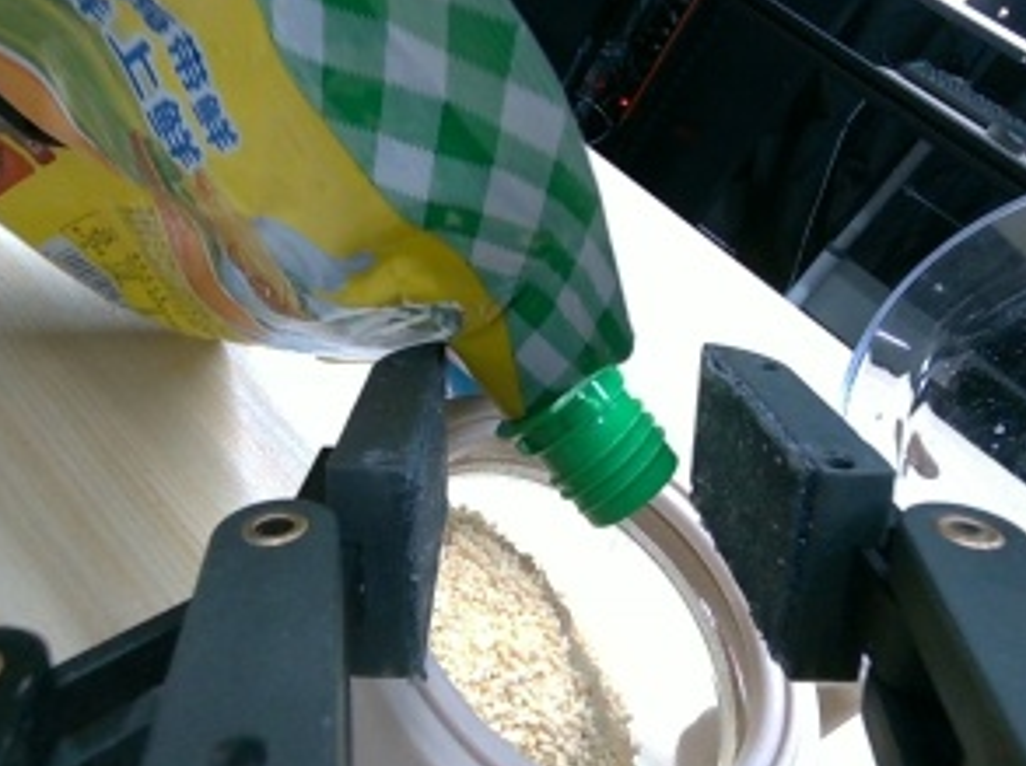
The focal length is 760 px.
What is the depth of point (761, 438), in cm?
8.4
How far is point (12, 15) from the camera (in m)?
0.114
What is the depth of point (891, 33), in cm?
164.9
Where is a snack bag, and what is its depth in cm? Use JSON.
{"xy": [309, 187], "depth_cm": 10.4}
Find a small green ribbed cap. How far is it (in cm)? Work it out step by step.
Pixel: (593, 435)
Edge pixels: (554, 478), (645, 413)
Span in pixels = √((645 - 554)² + (478 - 413)²) = 112 px
Real span ≈ 1.5 cm
Depth = focal length × real span / span in pixels = 760 × 1.5 / 112 = 10.2 cm
